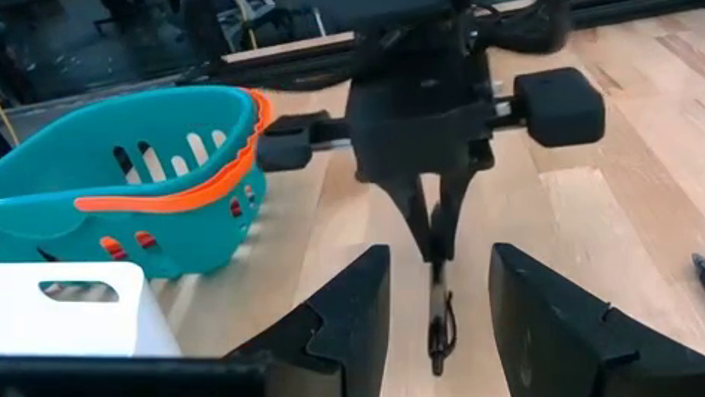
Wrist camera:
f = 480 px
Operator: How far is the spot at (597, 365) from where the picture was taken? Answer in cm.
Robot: About 5.8 cm.
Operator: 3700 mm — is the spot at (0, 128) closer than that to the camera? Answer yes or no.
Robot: Yes.
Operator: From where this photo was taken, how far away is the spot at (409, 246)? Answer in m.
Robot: About 0.354 m.
